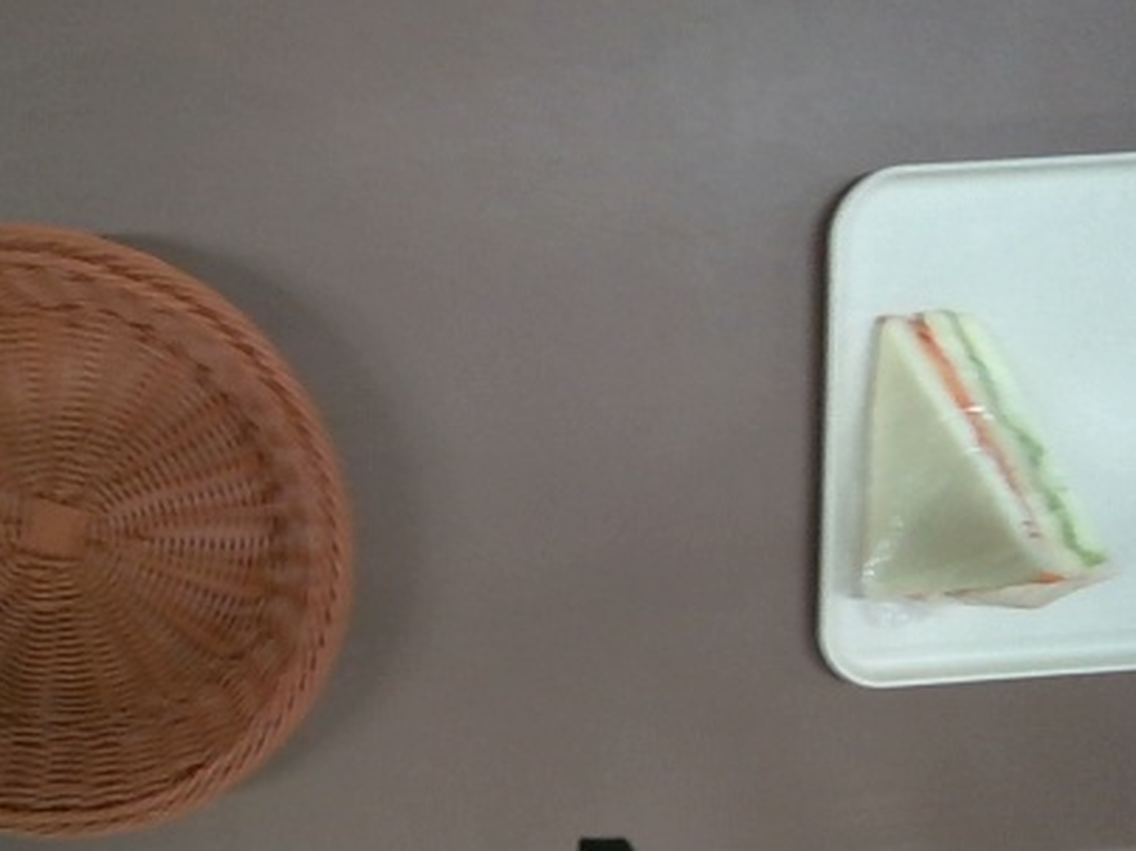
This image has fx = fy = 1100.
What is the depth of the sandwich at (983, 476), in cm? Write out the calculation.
Physical span ≈ 13.9 cm
Opposite edges: (983, 333), (983, 604)
Span in pixels = 604 − 333 = 271 px
Depth = focal length × physical span ÷ span in pixels = 1100 × 13.9 ÷ 271 = 56.4 cm
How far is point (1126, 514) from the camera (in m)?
0.562
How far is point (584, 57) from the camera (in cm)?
51.0
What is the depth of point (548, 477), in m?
0.556
